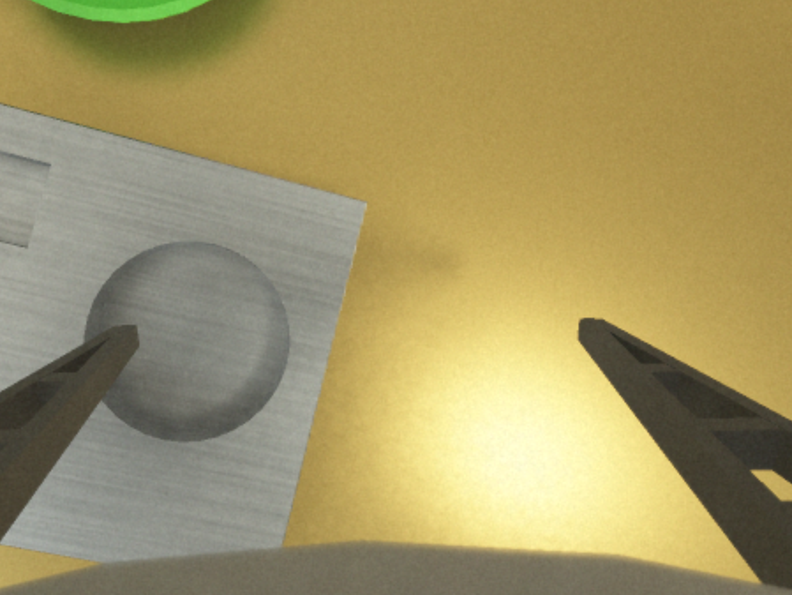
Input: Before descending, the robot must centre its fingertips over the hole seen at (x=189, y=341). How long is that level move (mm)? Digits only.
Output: 38
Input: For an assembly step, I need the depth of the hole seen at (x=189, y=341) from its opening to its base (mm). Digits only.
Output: 11
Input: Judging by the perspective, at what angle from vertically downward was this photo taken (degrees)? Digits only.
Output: 12
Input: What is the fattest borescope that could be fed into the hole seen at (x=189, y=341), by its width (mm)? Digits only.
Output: 48
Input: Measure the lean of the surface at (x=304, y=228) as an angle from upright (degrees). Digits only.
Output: 90
